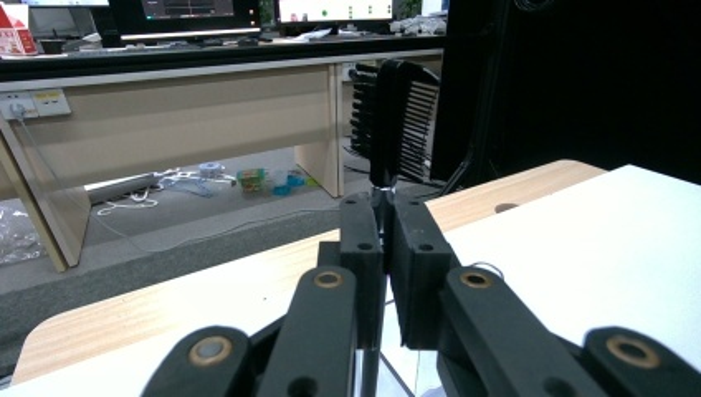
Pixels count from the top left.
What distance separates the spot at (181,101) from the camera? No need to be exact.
I'd estimate 130 centimeters.
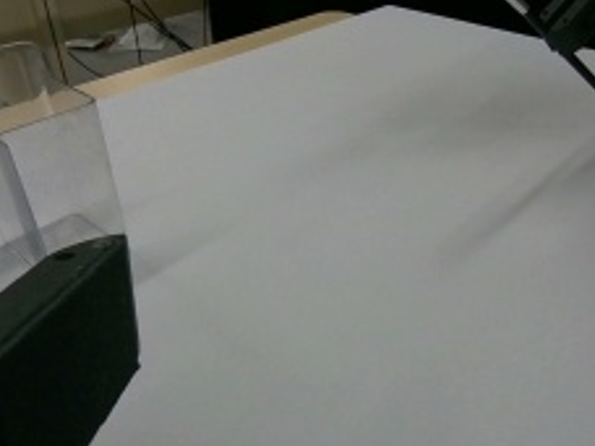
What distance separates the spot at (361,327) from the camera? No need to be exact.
I'd estimate 26 centimeters.
